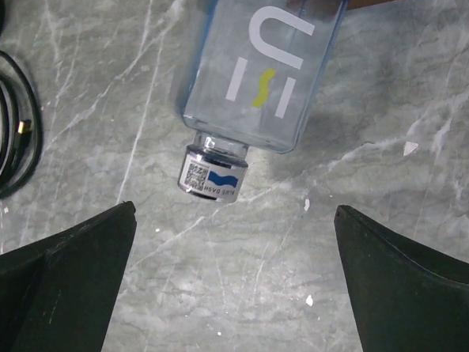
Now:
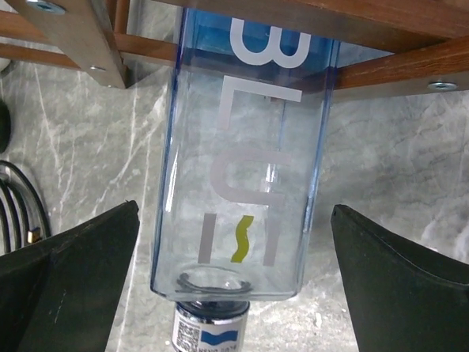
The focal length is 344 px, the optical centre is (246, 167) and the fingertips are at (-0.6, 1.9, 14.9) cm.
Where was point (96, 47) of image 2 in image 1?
out of view
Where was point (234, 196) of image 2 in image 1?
[262, 50]
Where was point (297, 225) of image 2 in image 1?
[308, 88]
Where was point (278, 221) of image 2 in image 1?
[294, 80]
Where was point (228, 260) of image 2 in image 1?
[248, 103]
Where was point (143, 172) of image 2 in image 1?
[152, 69]
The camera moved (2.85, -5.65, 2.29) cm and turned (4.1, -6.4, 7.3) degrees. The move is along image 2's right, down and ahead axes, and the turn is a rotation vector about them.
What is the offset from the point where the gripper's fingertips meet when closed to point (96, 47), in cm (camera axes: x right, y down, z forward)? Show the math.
In image 1: out of view, so can't triangulate
Depth by eye ≈ 14.4 cm
Right of the camera = (x − centre x) × depth / focal length = (96 − 246) × 14.4 / 344 = -6.3 cm
Down from the camera = (y − centre y) × depth / focal length = (47 − 167) × 14.4 / 344 = -5.0 cm
From the fingertips = (right, down, depth) − fingertips = (-6.3, -5.0, 14.4) − (-0.6, 1.9, 14.9) = (-5.7, -6.9, -0.5) cm
Between the fingers? no
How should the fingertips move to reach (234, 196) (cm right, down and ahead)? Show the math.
In image 1: (262, 50)
Lens distortion: small
Without the rotation = (262, 50) rotated by (-4.1, 6.4, -7.3) degrees = (287, 72)
Disparity in y = 72 − 196 = -124 px
Pixels from centre = 72 − 167 = -95 px
Depth = (focal length × move down − pixels from centre × move ahead) / disparity = (344 × (-5.65) − (-95) × 2.29) / (-124) = (-1943.6 − (-217.55)) / (-124) = -1726.05 / (-124) = 13.9 cm
Right of the camera = (x − centre x) × depth / focal length = (234 − 246) × 13.9 / 344 = -0.5 cm
Down from the camera = (y − centre y) × depth / focal length = (196 − 167) × 13.9 / 344 = 1.2 cm
From the fingertips = (right, down, depth) − fingertips = (-0.5, 1.2, 13.9) − (-0.6, 1.9, 14.9) = (0.1, -0.7, -1.0) cm
Between the fingers? maybe
